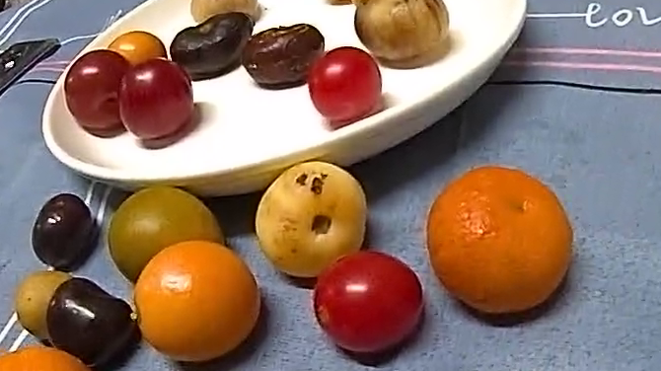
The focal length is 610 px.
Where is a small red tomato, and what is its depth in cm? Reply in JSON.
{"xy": [370, 293], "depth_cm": 16.7}
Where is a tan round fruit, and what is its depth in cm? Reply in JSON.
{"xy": [310, 222], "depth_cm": 19.1}
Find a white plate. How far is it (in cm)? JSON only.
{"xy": [250, 133], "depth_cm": 27.1}
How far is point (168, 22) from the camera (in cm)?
36.7
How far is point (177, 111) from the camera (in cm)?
27.2
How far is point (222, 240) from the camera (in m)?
0.215
